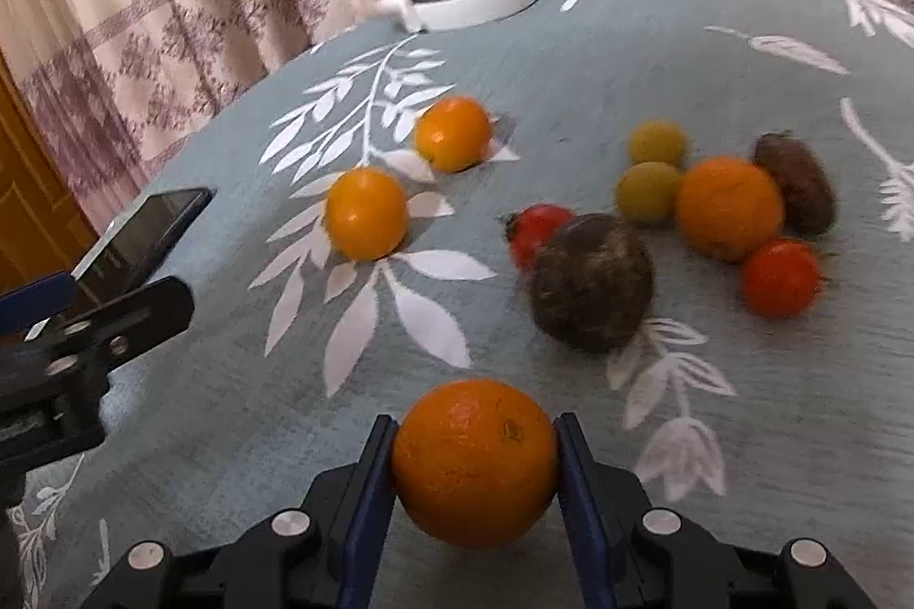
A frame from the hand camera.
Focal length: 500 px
Input: Which sits closer to the frame's left border: the large dark brown wrinkled fruit near (591, 279) or the dark oval fruit near (789, 161)?
Output: the large dark brown wrinkled fruit
Input: Reading this image like a line of Arabic text, which would you reach first, the dark oval fruit near (789, 161) or the round orange near (473, 455)?
Output: the dark oval fruit
Input: Suppose we store range-from-camera for the round orange near (473, 455) and the dark oval fruit near (789, 161). Which gets the maximum of the two ranges, the round orange near (473, 455) or the dark oval fruit near (789, 161)?
Output: the dark oval fruit
Input: Suppose the gripper picks items starting from the bottom of the frame and working up. Which of the large dark brown wrinkled fruit near (591, 279) or the round orange near (473, 455) does it pick second?
Output: the large dark brown wrinkled fruit
